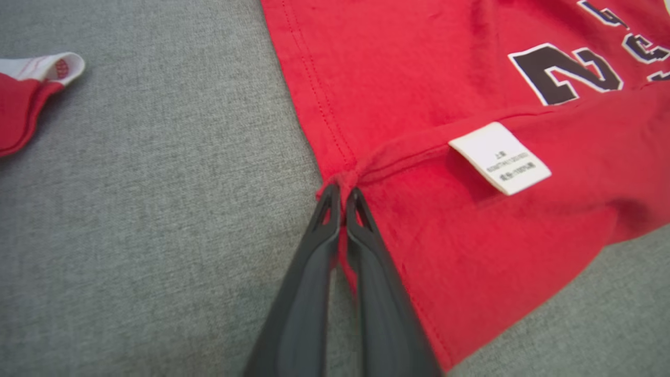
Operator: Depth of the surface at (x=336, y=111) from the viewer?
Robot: Around 12.5 cm
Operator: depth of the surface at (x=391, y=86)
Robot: Around 13.5 cm
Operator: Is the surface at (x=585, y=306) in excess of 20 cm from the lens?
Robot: No
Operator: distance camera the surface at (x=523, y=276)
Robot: Around 10.8 cm
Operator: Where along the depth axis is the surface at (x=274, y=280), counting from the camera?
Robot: Around 9.7 cm
